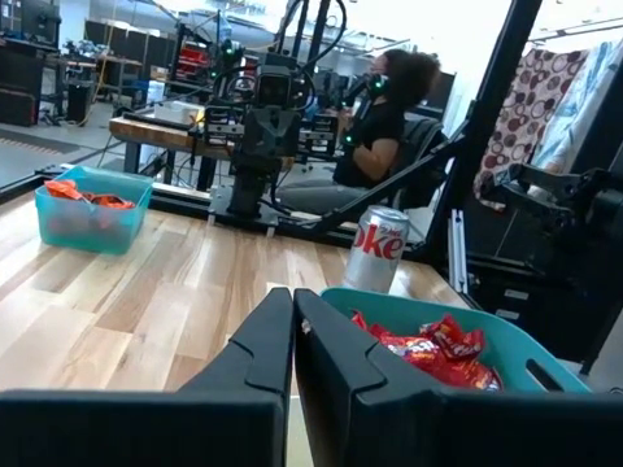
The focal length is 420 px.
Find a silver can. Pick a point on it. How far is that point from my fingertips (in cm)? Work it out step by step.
Where the fingertips would meet: at (296, 310), depth ≈ 11.0 cm
Silver can: at (379, 241), depth ≈ 54.4 cm
Forward = object depth − fingertip depth = 54.4 − 11.0 = 43.4 cm
Right of the fingertips ≈ 14.9 cm
Down from the fingertips ≈ -1.3 cm
Total distance = √(forward² + right² + down²) = √(43.4² + 14.9² + (-1.3)²) = 45.9 cm
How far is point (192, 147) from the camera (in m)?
1.762
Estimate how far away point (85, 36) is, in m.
4.825
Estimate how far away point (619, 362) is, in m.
2.182
